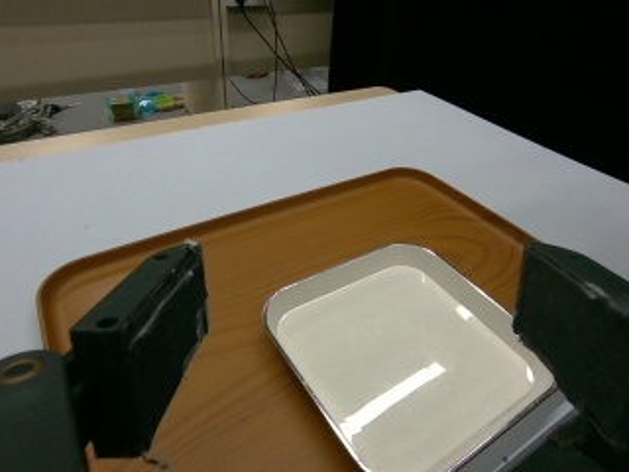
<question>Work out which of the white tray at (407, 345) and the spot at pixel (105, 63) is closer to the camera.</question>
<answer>The white tray at (407, 345) is in front.</answer>
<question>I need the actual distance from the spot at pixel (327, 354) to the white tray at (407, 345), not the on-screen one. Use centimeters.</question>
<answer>Best guess: 5.7 centimeters.</answer>
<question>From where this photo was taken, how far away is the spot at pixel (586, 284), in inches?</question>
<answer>It's about 3.0 inches away.</answer>
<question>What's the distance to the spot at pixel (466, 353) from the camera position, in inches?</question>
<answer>It's 11.4 inches away.</answer>
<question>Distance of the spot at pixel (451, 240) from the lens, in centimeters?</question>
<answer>It's about 38.8 centimeters away.</answer>
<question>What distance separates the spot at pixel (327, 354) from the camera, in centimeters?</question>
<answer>It's roughly 28.2 centimeters from the lens.</answer>
